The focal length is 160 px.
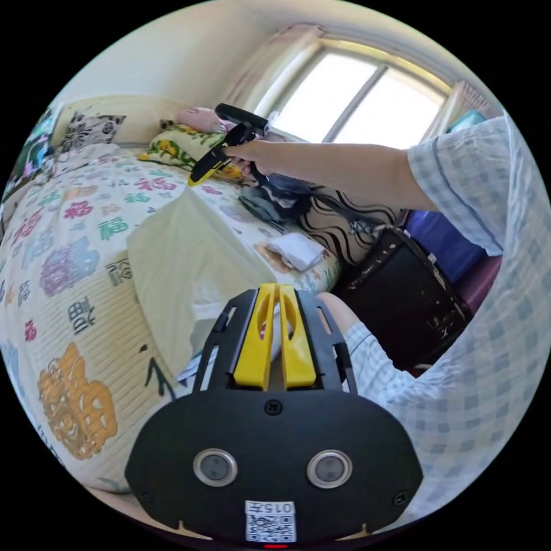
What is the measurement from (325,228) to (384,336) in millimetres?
838

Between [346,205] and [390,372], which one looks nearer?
[390,372]

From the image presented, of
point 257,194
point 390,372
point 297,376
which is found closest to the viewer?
point 297,376

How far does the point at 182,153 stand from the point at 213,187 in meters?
0.597

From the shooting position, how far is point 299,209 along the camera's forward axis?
41.59 inches

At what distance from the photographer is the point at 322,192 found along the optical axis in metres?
1.123

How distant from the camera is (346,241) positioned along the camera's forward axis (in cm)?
110.3

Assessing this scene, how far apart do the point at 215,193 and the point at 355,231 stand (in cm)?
102.6

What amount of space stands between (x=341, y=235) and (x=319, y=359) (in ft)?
3.913

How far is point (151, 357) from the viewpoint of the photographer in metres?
0.240

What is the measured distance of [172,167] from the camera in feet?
3.322

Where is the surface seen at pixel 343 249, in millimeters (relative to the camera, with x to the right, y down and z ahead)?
(481, -231, 1122)

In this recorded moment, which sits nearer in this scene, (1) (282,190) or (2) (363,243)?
(1) (282,190)

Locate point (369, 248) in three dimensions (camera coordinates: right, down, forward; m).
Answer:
(0.674, -0.236, 1.073)

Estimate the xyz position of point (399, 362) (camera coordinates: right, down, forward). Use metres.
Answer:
(0.707, 0.475, 0.709)

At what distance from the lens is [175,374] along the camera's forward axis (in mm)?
241

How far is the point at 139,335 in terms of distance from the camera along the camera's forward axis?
25.2 centimetres

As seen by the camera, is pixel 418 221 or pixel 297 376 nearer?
pixel 297 376

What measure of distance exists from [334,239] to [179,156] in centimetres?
155.1

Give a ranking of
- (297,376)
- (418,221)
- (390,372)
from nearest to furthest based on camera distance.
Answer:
(297,376) → (390,372) → (418,221)

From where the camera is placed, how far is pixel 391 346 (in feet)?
2.396

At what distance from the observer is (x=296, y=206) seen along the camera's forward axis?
1024 mm

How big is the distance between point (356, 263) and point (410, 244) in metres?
0.500
